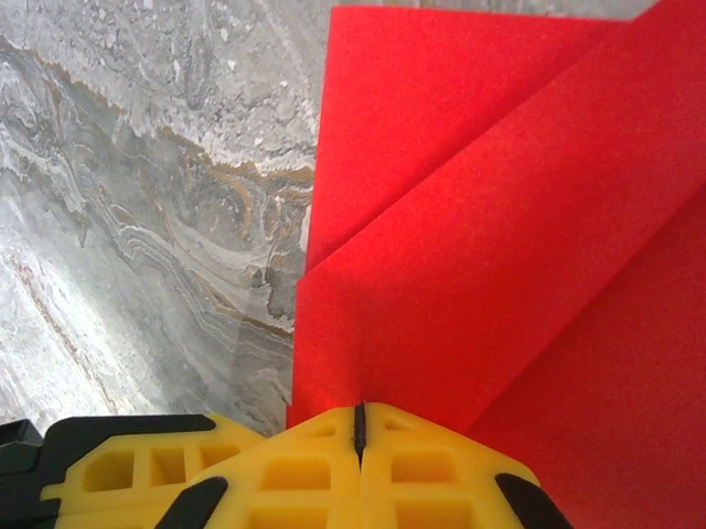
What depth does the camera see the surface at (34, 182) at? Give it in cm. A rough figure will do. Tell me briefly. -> The surface at (34, 182) lies at roughly 19 centimeters from the camera.
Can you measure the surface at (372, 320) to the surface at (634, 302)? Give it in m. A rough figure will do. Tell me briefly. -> Straight-line distance, the surface at (372, 320) to the surface at (634, 302): 0.05 meters.
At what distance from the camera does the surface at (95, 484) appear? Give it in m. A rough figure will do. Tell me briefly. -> The estimated depth of the surface at (95, 484) from the camera is 0.10 meters.
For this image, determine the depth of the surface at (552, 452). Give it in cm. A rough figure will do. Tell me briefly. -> Looking through the camera, the surface at (552, 452) is about 8 centimeters away.
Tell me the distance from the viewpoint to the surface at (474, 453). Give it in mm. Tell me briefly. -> The distance between the lens and the surface at (474, 453) is 69 millimeters.
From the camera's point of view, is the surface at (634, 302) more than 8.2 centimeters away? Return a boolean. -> false
